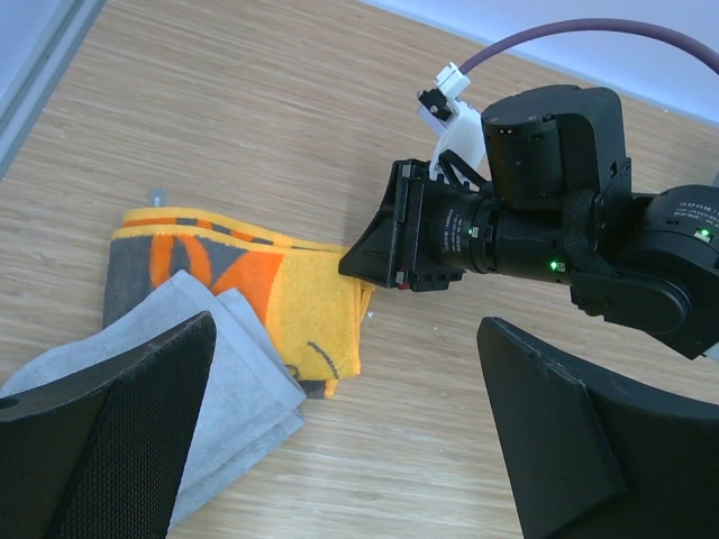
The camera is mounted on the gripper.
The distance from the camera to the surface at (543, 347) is 11 centimetres.
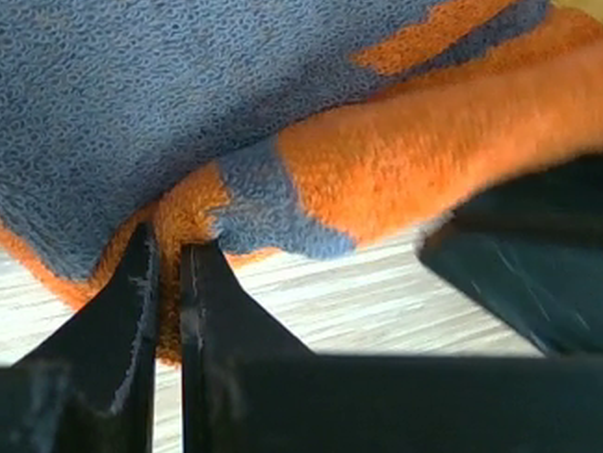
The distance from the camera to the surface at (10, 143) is 11 centimetres.
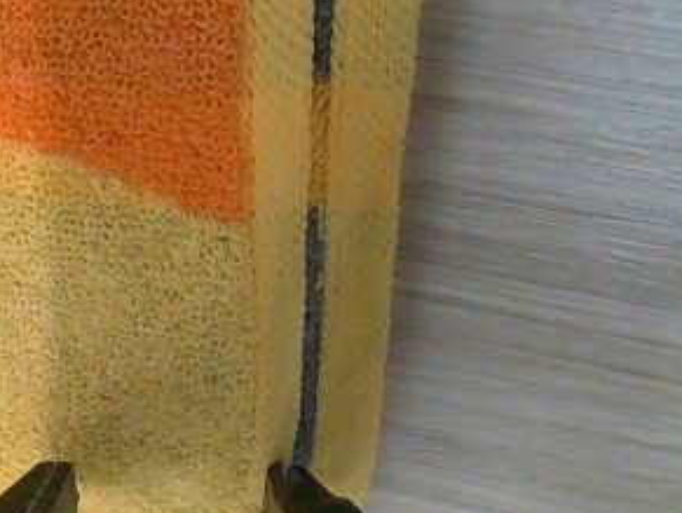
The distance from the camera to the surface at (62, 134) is 12 centimetres.
